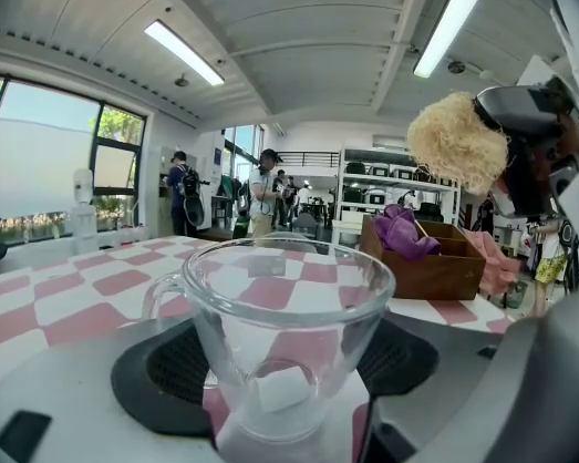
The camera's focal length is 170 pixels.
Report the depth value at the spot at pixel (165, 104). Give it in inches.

89.6 inches.

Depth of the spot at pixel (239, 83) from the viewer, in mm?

2116 millimeters.

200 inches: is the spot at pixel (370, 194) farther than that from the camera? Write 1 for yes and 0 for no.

0

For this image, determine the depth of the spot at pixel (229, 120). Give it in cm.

309.1 centimeters.

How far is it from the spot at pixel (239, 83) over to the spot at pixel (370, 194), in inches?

110.0 inches.

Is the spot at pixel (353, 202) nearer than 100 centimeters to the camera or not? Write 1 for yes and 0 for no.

0

